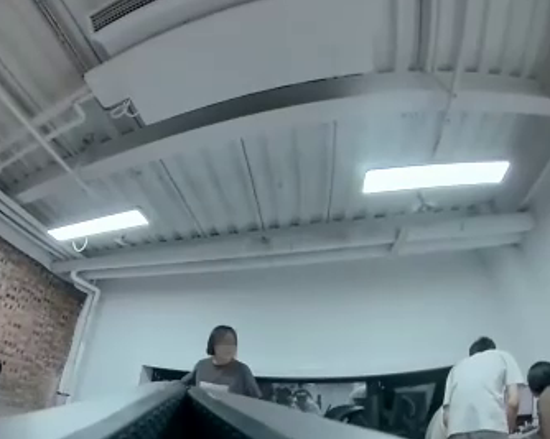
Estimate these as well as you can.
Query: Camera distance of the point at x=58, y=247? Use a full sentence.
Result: Along the camera's viewing axis, the point at x=58, y=247 is 2.10 meters out.
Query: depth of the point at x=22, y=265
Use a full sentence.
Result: Seen from the camera, the point at x=22, y=265 lies at a depth of 1.79 meters.
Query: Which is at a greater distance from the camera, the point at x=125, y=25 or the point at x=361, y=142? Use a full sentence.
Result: Of the point at x=125, y=25 and the point at x=361, y=142, the more distant from the viewpoint is the point at x=361, y=142.
